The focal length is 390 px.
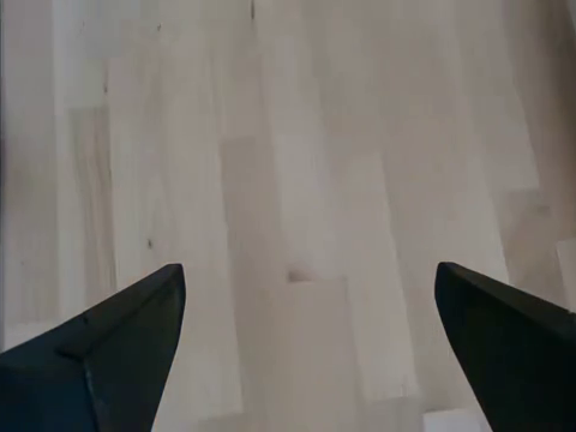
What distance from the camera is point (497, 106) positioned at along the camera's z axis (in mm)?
366

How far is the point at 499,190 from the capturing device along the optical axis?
35.3 cm

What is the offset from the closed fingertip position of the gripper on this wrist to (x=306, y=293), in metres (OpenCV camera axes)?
(0.008, 0.045, 0.216)

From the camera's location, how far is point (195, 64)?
35.2 centimetres

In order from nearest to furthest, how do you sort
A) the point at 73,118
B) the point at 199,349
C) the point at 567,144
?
the point at 199,349 < the point at 73,118 < the point at 567,144

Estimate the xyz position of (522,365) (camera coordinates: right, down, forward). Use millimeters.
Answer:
(46, 29, 77)

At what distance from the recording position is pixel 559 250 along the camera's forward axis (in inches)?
13.67

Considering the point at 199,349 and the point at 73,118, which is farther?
the point at 73,118

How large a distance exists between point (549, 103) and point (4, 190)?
0.493 meters

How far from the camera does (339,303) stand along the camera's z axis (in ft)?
1.070

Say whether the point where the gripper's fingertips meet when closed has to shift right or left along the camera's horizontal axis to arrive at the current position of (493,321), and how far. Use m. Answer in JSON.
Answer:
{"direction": "right", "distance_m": 0.037}

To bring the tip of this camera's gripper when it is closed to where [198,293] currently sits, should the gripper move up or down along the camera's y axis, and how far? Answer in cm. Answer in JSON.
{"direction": "down", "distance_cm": 4.5}

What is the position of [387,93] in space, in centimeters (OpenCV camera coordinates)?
(9.0, -11.2, 36.1)

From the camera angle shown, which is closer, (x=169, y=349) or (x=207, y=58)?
(x=169, y=349)

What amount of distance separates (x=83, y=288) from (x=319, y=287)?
7.64 inches

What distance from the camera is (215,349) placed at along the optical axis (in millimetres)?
312

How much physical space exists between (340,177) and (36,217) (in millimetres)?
260

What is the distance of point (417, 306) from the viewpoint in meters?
0.331

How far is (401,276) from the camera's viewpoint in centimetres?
33.4

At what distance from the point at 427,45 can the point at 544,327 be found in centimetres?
36.1

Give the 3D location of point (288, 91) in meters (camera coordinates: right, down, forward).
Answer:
(0.000, -0.112, 0.354)

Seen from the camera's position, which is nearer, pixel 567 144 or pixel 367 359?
pixel 367 359

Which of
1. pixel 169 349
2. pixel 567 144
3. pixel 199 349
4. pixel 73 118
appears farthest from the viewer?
pixel 567 144

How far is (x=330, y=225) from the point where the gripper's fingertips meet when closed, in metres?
0.229

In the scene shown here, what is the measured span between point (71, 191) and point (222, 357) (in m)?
0.189

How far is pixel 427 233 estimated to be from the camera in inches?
13.45

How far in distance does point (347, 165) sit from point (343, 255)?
3.11 inches
